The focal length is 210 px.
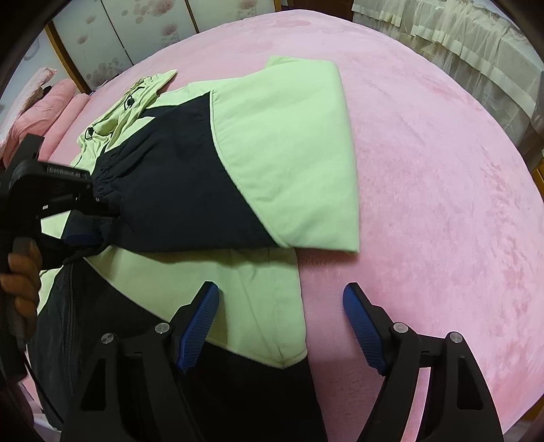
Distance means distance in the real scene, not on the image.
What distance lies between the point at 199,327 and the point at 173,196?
84 mm

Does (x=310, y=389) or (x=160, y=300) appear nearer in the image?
(x=310, y=389)

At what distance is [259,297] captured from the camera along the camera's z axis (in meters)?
0.11

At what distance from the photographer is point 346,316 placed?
0.313 ft

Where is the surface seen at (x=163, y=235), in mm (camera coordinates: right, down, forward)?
(-70, 1, 120)

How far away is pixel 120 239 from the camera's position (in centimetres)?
13.5

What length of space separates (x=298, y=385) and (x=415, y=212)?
11.5 cm

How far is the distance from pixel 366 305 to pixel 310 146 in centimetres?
8.7

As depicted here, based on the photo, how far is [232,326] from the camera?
0.344 ft

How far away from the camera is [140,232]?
0.422 ft

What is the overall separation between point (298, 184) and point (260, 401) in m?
0.12

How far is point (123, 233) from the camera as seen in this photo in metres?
0.14

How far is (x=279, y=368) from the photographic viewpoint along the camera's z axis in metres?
0.09

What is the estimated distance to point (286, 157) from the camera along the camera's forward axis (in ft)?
0.36

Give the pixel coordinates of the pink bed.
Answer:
(442, 169)

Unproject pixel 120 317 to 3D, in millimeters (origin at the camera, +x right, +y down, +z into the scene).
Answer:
(-120, 65, 122)
